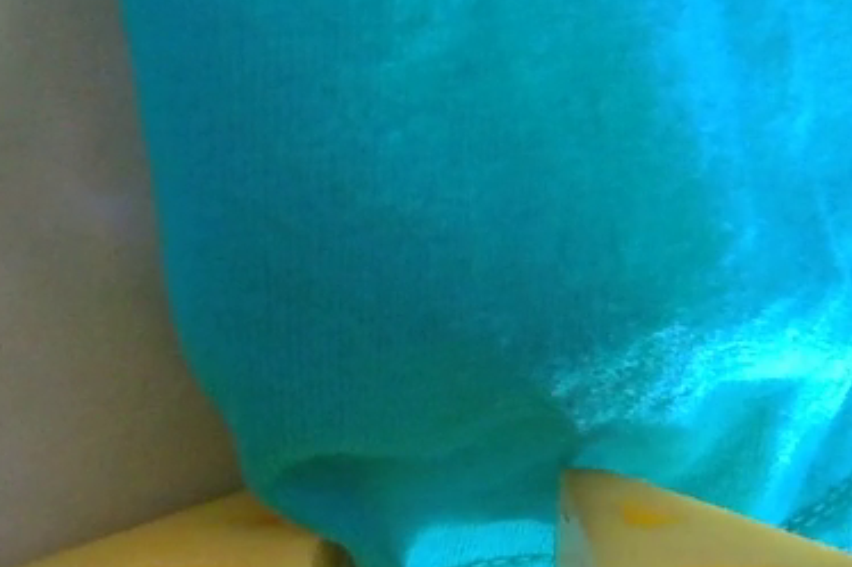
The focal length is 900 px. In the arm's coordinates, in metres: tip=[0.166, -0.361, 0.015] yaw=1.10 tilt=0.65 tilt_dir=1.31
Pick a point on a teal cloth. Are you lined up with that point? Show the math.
Teal cloth: at (648, 23)
Spot straight below the gripper: (452, 456)
Error right in the picture ≈ 0.018 m
Error up in the picture ≈ 0.045 m
Picture right, in the arm's axes = (cos(yaw), sin(yaw)) = (cos(1.10), sin(1.10)) = (0.454, 0.891)
Picture up, in the arm's axes = (-sin(yaw), cos(yaw)) = (-0.891, 0.454)
Move = error right × picture right + error up × picture up = 0.018 × (0.454, 0.891) + 0.045 × (-0.891, 0.454) = (-0.032, 0.036) m
Target = tip + move = (0.166, -0.361) + (-0.032, 0.036) = (0.134, -0.325) m
Distance to move = √((-0.032)² + 0.036²) = 0.048 m
Lined up (within 0.02 m)? 0.048 ≥ 0.02, so no
